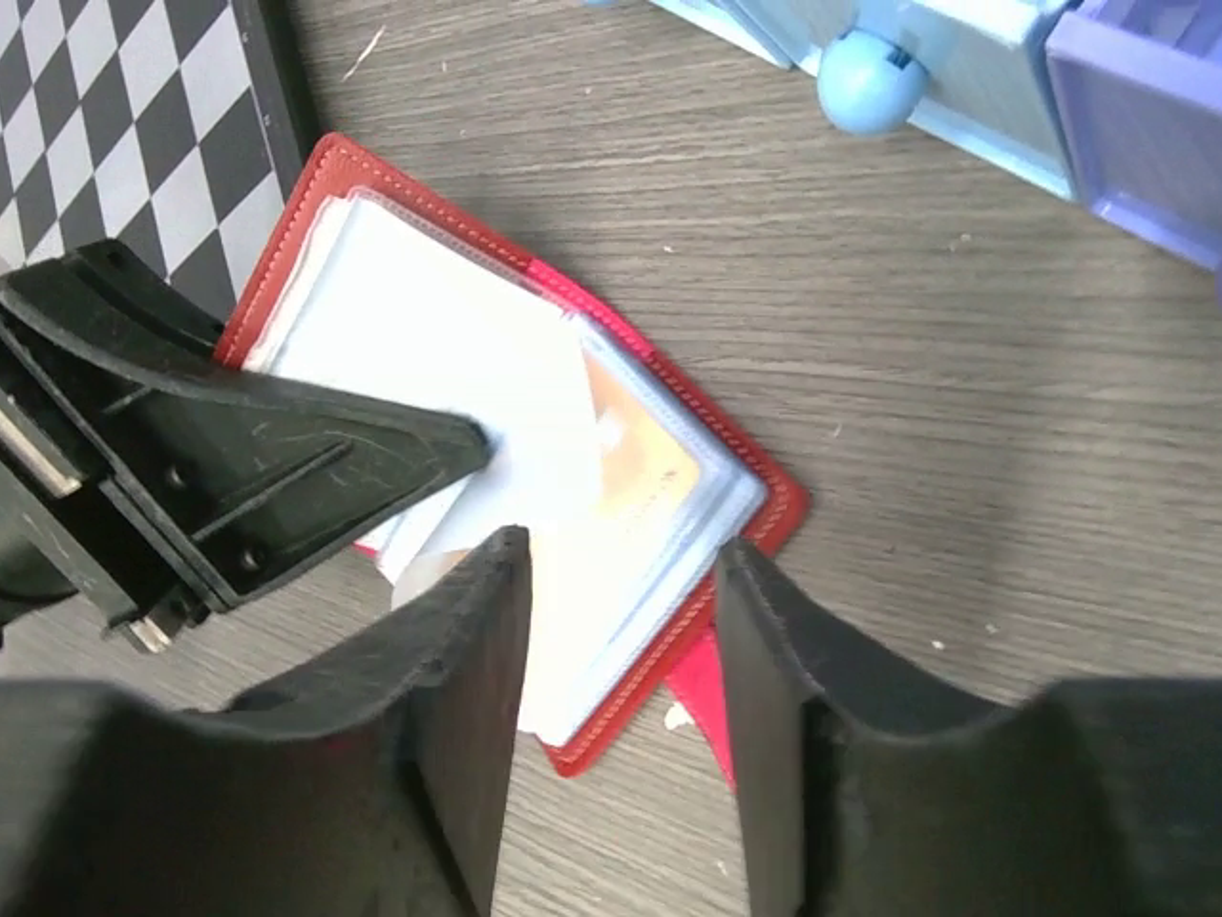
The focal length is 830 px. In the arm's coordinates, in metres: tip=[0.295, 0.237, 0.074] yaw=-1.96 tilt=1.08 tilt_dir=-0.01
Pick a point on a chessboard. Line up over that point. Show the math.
Chessboard: at (142, 123)
Going straight down, the gripper lands at: (767, 547)
Error right in the picture ≈ -0.250 m
Error up in the picture ≈ 0.162 m
Picture right, in the arm's axes = (cos(yaw), sin(yaw)) = (cos(-1.96), sin(-1.96)) = (-0.379, -0.925)
Picture up, in the arm's axes = (-sin(yaw), cos(yaw)) = (0.925, -0.379)
Move = error right · picture right + error up · picture up = -0.250 · (-0.379, -0.925) + 0.162 · (0.925, -0.379) = (0.245, 0.170) m
New position = tip + move = (0.295, 0.237) + (0.245, 0.170) = (0.540, 0.407) m
Length of the move = √(0.245² + 0.170²) = 0.298 m
Lined up already (within 0.02 m)? 0.298 ≥ 0.02, so no
